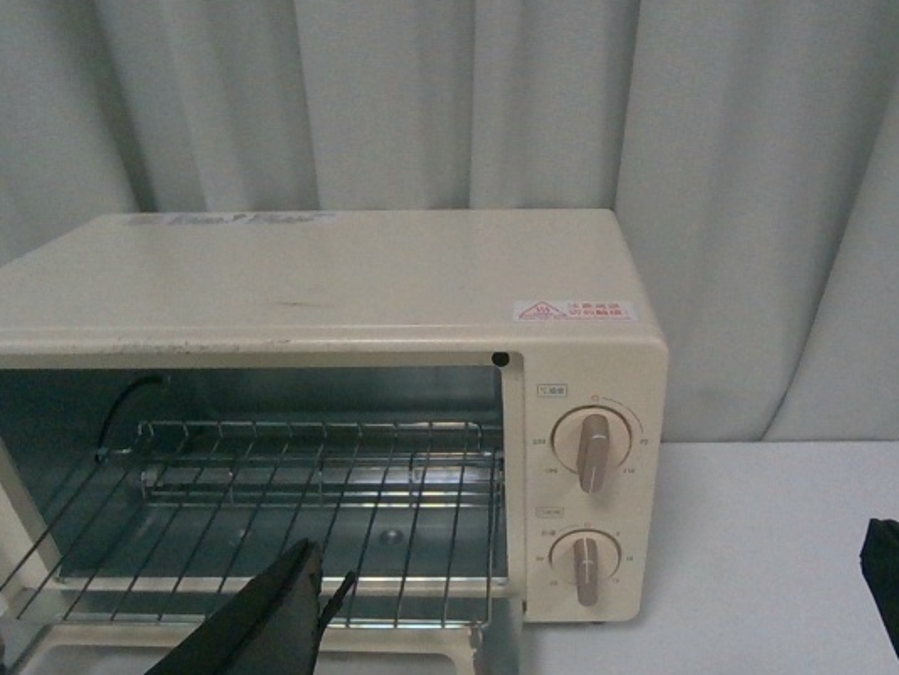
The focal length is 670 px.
Relative to the gripper, is the oven located at column 361, row 431 on the left?
yes
How far away along the pointing direction is the oven located at column 361, row 431 from the gripper fingertips, in centimeters? No need to be exact. Reply in plain English.
About 34 centimeters along the axis.
